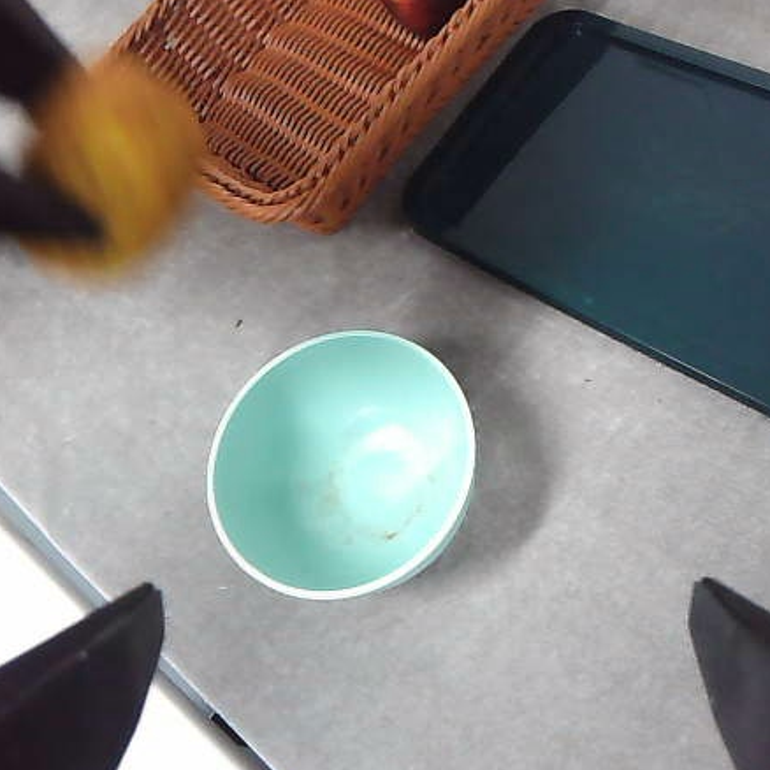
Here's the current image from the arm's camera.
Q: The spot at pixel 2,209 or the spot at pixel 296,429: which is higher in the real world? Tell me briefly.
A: It's the spot at pixel 2,209.
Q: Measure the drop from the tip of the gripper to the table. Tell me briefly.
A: The tips are 0.229 m up.
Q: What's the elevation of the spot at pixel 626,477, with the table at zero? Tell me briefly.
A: Its height is 0.000 m.
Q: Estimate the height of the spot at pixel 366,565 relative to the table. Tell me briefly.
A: Its height is 0.015 m.
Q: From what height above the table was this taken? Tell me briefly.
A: It's 0.350 m up.
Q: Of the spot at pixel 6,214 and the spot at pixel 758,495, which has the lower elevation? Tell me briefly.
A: The spot at pixel 758,495 is lower.
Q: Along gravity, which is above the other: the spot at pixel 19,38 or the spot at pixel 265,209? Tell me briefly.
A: The spot at pixel 19,38 is higher.
